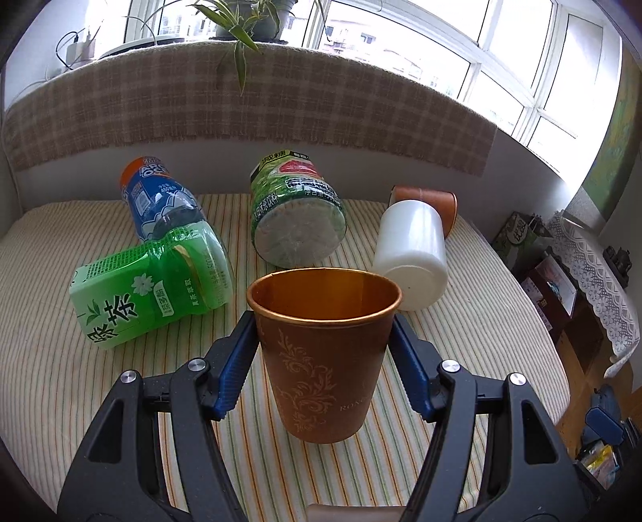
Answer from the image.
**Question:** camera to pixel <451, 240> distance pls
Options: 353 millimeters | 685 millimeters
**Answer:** 353 millimeters

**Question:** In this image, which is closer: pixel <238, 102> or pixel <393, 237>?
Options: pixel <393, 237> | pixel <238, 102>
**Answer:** pixel <393, 237>

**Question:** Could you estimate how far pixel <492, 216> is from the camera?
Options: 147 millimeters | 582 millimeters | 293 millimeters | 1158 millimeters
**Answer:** 582 millimeters

